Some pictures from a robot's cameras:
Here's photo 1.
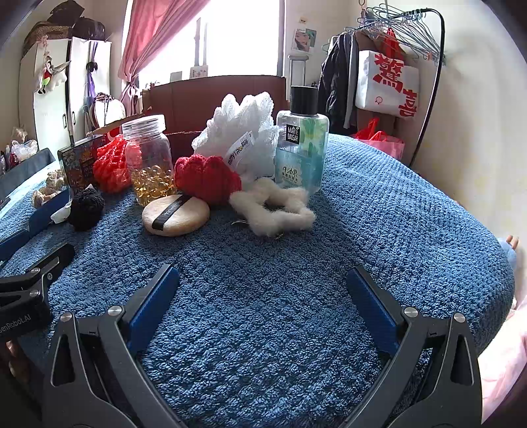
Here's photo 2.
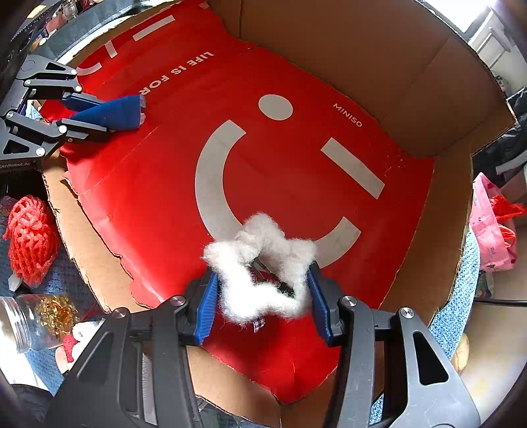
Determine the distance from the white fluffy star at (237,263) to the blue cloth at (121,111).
15.5 centimetres
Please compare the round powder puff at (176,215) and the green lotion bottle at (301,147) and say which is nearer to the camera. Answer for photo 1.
the round powder puff
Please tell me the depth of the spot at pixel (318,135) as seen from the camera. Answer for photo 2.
16.1 centimetres
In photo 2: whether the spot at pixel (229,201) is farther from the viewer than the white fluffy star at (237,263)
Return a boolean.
true
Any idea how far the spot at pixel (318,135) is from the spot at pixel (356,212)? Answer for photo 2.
7.2 centimetres
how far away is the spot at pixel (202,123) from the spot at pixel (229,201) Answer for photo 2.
7.1 centimetres
